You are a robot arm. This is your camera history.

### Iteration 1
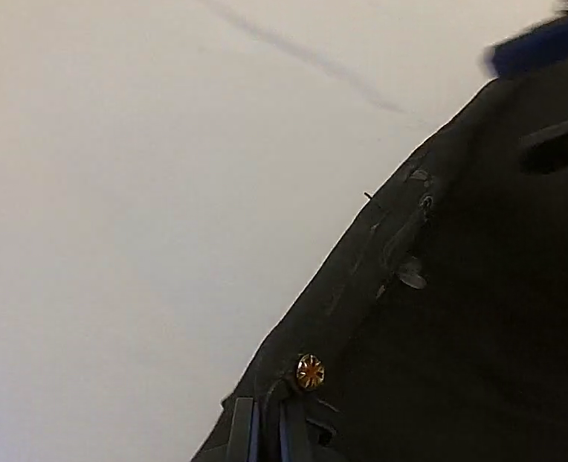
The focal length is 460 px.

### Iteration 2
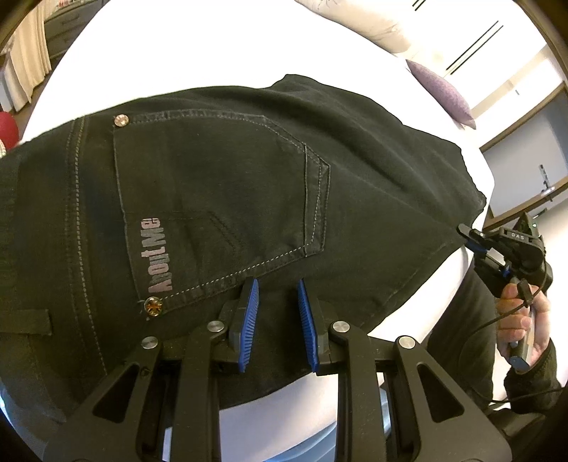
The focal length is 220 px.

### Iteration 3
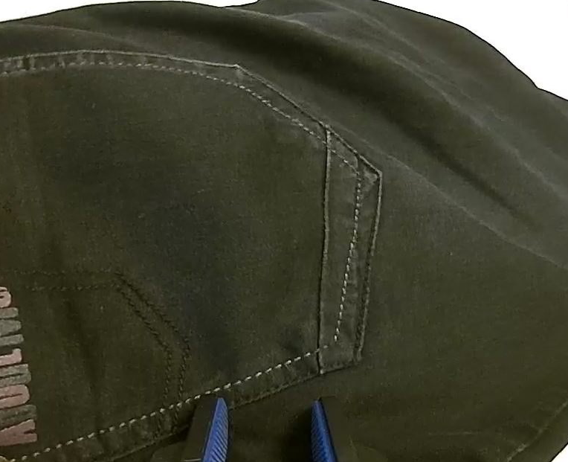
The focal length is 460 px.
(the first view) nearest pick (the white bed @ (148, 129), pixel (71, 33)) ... white bed @ (148, 129)
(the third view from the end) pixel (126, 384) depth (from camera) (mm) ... 234
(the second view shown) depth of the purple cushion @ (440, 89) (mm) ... 718
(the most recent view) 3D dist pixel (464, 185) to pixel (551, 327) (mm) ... 79
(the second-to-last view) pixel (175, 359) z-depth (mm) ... 60
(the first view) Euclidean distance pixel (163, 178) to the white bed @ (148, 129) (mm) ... 61
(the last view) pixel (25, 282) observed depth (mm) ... 104
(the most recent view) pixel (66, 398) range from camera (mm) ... 96
